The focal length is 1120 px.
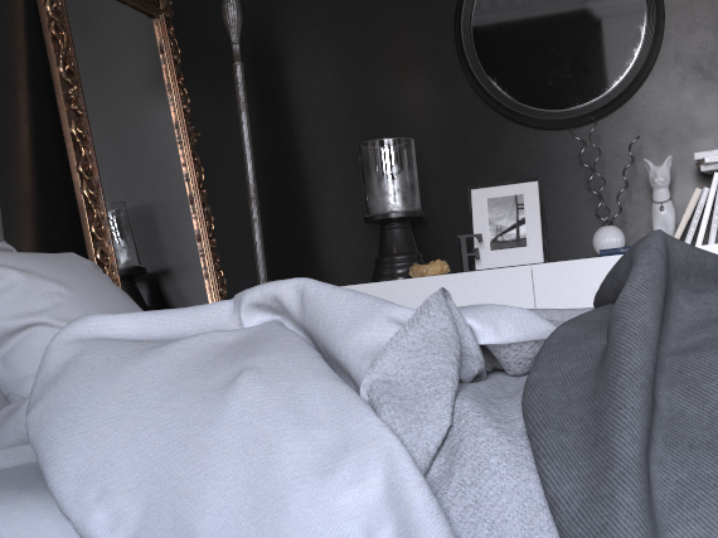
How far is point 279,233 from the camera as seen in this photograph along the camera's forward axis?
17.5 feet

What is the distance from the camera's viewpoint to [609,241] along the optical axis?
451 centimetres

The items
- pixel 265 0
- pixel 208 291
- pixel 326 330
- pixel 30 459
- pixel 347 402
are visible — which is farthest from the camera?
pixel 265 0

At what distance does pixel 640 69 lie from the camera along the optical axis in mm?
4788

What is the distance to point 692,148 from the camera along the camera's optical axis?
15.7 ft

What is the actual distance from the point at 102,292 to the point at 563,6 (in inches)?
117

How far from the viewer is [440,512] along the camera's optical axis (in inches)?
42.4

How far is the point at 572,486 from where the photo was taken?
1028mm

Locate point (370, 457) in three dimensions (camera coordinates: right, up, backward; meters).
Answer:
(0.01, -0.20, -1.16)

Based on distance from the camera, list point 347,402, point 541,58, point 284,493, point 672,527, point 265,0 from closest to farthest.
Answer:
point 672,527
point 284,493
point 347,402
point 541,58
point 265,0

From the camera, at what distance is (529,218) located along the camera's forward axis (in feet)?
16.1

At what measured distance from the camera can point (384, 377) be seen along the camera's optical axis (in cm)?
131

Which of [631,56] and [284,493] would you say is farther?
[631,56]

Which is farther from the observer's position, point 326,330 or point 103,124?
point 103,124

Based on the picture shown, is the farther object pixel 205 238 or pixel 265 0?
pixel 265 0

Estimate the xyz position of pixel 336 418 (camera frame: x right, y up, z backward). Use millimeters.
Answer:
(-25, -167, -1243)

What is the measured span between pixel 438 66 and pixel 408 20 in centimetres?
25

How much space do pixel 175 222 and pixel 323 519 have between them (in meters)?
3.46

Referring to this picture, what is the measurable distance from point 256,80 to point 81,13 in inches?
52.2

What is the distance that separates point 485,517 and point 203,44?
4.43 meters

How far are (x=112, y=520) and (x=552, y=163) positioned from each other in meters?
3.94

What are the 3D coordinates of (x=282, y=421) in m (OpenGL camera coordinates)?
(-0.08, -0.17, -1.25)

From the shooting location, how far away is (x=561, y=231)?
4.94m
